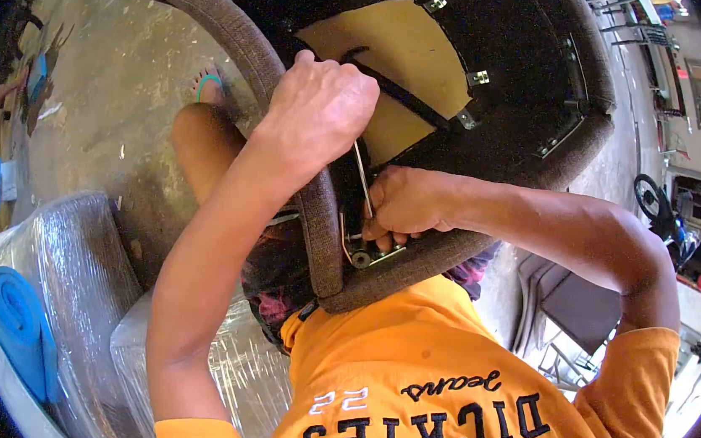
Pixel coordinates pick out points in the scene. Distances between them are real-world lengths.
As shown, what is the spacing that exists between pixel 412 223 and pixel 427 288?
0.12m

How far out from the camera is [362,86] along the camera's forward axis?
0.19m

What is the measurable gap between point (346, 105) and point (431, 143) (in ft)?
1.37

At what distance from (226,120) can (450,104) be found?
460 mm

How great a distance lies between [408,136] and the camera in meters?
0.55

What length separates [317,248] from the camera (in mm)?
258

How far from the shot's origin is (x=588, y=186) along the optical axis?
1154mm

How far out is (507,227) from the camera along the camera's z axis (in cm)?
18.9

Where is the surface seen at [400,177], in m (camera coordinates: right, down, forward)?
(0.047, -0.039, 0.239)

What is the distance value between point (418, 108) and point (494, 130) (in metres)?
0.20

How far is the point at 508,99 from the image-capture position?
489mm

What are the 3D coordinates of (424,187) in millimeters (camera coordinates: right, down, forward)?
(63, -27, 216)

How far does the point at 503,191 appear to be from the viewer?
183 millimetres

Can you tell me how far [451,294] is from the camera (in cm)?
31.5

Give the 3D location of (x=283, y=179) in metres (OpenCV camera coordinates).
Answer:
(-0.046, -0.027, 0.170)

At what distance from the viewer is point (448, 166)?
0.56m
